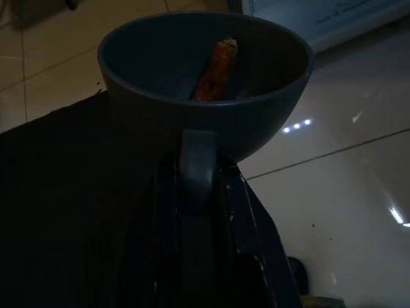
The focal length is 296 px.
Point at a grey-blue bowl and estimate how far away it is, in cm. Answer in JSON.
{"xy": [161, 66], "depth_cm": 17.3}
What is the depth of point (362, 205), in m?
0.576
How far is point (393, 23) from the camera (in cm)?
65.7
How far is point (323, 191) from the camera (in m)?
0.604
